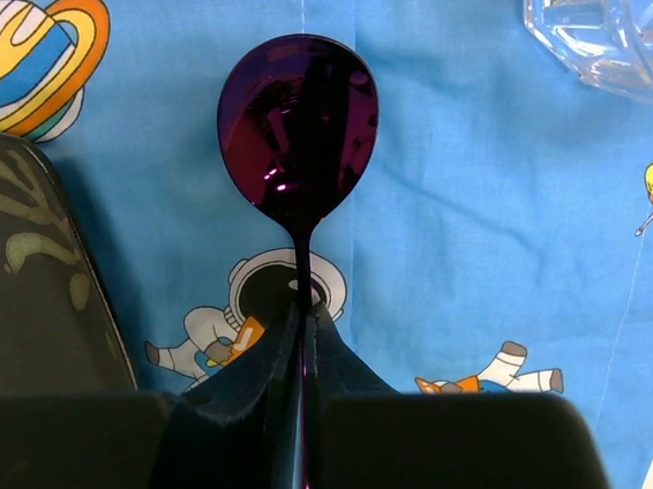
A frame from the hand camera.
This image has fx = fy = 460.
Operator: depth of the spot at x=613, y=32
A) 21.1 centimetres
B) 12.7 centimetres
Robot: B
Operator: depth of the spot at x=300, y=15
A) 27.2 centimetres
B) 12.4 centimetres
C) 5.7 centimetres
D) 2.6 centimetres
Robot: B
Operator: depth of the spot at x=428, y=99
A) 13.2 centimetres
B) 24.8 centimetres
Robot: A
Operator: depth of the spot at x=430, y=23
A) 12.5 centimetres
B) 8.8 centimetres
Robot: A
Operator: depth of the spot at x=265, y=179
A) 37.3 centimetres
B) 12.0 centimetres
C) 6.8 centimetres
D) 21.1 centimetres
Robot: B
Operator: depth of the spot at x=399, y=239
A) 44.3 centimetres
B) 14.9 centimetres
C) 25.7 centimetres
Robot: B
